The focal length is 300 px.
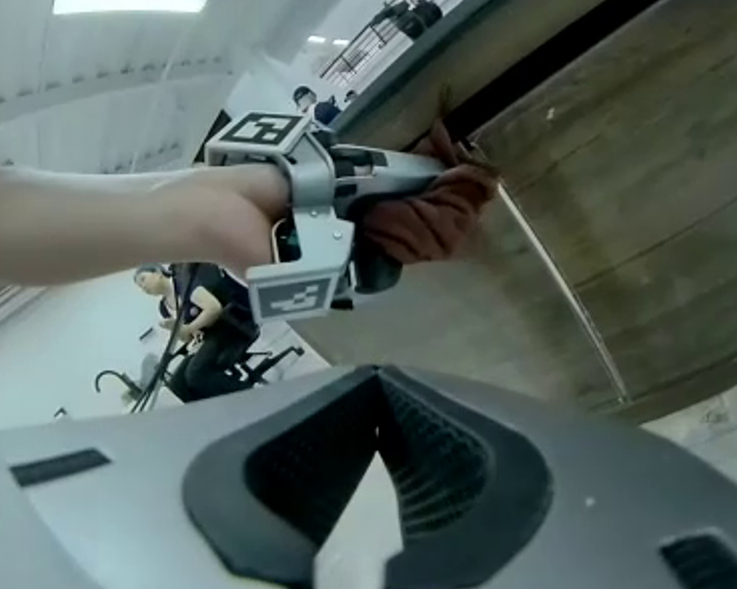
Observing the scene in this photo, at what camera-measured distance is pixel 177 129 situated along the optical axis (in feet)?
10.593

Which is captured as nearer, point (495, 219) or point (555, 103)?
point (555, 103)

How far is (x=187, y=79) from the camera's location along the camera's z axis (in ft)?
7.825

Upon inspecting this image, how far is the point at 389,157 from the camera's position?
0.679ft

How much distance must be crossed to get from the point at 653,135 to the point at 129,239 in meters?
0.397

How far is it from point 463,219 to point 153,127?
13.721ft

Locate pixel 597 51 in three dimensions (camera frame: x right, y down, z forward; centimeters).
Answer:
(18.2, -18.0, 14.9)

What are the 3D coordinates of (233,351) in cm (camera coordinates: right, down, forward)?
(-83.2, 37.4, 183.4)

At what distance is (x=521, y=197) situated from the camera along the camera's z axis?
25.2 centimetres

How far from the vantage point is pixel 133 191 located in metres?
0.146

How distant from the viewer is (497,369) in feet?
1.339

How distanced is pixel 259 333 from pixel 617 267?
2.114 meters

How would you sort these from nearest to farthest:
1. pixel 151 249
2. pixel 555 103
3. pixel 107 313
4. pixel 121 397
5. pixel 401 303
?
pixel 151 249, pixel 555 103, pixel 401 303, pixel 121 397, pixel 107 313

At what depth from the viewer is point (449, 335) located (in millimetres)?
395

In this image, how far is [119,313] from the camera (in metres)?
3.741

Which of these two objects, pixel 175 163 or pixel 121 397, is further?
pixel 175 163

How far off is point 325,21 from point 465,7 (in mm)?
4646

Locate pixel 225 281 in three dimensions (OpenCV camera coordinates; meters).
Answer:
(-0.962, -0.062, 1.953)

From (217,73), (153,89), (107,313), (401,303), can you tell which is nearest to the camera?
(401,303)

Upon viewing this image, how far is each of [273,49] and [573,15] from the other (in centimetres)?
446.7

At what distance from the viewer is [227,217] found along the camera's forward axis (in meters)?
0.163

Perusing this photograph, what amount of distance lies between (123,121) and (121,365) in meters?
3.179
